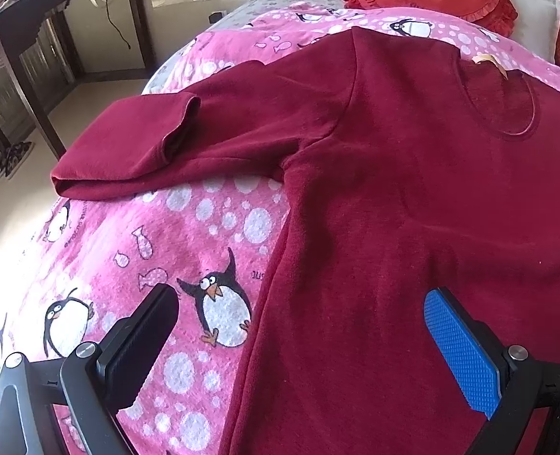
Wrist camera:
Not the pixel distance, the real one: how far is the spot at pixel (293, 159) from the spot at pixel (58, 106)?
2122mm
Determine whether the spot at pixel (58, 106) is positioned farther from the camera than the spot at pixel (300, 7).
yes
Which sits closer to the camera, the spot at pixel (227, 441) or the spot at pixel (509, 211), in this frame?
the spot at pixel (227, 441)
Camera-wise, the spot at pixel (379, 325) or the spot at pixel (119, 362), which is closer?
the spot at pixel (119, 362)
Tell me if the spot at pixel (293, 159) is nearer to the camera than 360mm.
yes
